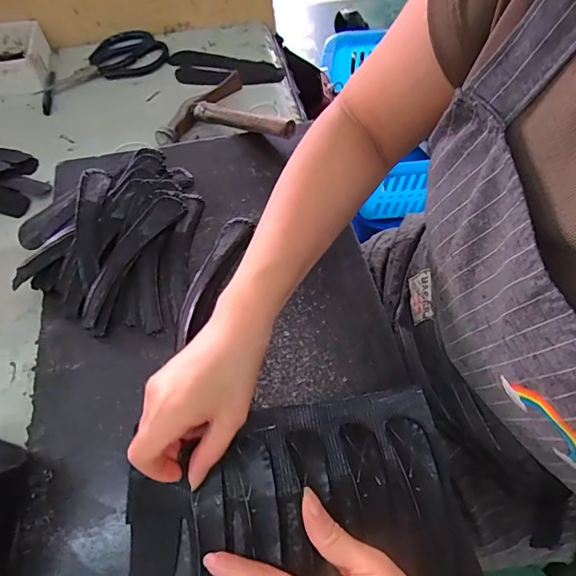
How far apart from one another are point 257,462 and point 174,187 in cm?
27.6

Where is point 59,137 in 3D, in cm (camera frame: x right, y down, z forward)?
(-28.9, -19.1, 54.0)

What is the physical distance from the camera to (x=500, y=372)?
25.8 cm

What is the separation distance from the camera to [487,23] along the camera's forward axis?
0.220 m

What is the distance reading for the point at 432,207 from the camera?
28.2 cm

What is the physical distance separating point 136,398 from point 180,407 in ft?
0.302

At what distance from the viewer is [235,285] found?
1.015 ft

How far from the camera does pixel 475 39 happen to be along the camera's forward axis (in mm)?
227

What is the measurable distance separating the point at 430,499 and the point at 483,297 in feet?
0.493

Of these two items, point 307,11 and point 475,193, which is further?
point 307,11

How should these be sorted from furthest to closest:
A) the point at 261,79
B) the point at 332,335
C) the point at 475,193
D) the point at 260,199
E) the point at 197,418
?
the point at 261,79
the point at 260,199
the point at 332,335
the point at 197,418
the point at 475,193

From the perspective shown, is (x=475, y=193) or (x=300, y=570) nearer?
(x=475, y=193)

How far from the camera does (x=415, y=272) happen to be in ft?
1.504

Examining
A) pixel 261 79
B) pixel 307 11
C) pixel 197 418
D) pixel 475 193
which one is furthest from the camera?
pixel 307 11

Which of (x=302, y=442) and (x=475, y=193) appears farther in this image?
(x=302, y=442)

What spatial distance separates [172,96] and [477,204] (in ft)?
1.610

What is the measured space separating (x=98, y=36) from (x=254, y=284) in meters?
0.581

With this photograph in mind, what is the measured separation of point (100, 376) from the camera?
0.349 meters

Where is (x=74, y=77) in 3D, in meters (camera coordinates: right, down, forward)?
(-0.292, -0.288, 0.584)

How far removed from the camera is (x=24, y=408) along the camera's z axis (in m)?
0.369

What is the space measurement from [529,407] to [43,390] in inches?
13.87

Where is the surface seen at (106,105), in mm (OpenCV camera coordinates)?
(-247, -248, 579)

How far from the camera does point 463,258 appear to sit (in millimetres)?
259
